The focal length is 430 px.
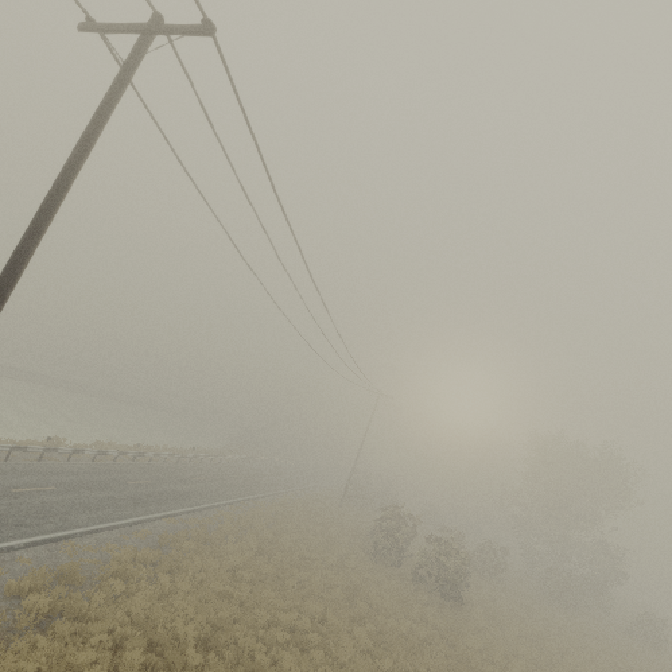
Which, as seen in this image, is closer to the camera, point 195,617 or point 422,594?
point 195,617

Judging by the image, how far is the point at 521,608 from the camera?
29.4 metres

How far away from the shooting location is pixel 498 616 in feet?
83.5

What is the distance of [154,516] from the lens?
2080 centimetres

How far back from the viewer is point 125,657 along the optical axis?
9.88 metres

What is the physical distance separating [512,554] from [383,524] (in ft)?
105

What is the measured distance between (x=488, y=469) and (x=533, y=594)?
2759cm

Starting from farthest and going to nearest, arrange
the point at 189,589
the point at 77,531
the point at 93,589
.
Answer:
the point at 77,531, the point at 189,589, the point at 93,589

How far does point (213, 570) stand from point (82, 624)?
268 inches

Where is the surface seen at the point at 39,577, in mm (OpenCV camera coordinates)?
(-8165, 6629, 11831)

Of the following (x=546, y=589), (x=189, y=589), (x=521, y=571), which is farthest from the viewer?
(x=521, y=571)

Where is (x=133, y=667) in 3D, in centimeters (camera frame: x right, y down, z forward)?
(-486, 793, 1049)

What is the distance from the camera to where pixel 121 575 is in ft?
46.0

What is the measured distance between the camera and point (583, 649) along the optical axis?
25.7 meters

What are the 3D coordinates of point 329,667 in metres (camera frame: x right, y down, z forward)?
(-0.25, 10.44, 14.04)

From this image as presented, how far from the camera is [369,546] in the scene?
30155 mm

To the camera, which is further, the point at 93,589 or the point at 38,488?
the point at 38,488

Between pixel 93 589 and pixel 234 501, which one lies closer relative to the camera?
pixel 93 589

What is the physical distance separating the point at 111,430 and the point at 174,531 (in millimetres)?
28282
